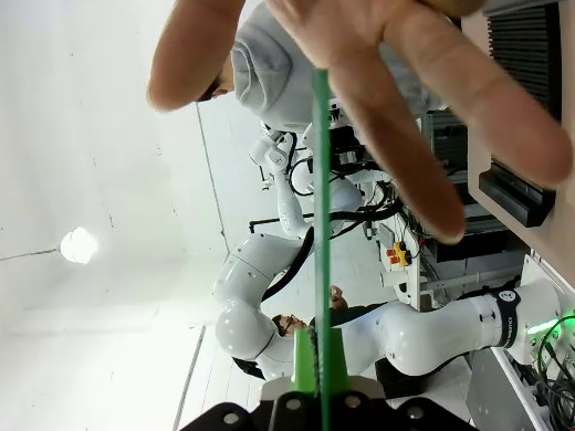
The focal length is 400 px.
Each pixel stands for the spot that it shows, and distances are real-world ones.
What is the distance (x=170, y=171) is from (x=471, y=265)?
159.31 inches

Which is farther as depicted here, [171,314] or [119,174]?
[119,174]

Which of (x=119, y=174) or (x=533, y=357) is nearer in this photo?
(x=533, y=357)

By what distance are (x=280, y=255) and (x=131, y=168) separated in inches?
187.91

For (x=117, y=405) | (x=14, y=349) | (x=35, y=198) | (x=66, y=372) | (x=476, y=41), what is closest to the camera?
(x=476, y=41)

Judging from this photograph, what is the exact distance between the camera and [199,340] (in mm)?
4124

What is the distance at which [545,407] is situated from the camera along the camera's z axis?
70.9 centimetres

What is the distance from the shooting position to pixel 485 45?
2.058 feet

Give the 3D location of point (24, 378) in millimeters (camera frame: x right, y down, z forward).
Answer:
(-3034, 1791, 3569)

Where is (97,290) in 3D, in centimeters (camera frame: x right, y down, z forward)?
(-269.3, 101.6, 512.7)

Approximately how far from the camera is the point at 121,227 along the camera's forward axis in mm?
5426

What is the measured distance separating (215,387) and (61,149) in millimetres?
3774

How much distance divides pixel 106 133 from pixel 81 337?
8.612 feet

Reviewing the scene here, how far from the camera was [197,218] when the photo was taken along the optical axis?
18.032 ft

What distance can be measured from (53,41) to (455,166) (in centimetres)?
501.7

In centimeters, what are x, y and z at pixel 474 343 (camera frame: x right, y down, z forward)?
(37.7, 25.4, 71.0)

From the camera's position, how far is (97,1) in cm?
408.1

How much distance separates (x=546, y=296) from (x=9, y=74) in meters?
6.006

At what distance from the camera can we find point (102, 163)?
197.29 inches

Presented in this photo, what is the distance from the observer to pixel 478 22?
2.080ft

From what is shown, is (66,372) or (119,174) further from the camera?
(119,174)

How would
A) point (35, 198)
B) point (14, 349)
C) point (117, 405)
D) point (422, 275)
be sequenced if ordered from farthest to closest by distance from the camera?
point (35, 198) > point (14, 349) > point (117, 405) > point (422, 275)

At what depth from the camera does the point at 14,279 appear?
186.69 inches
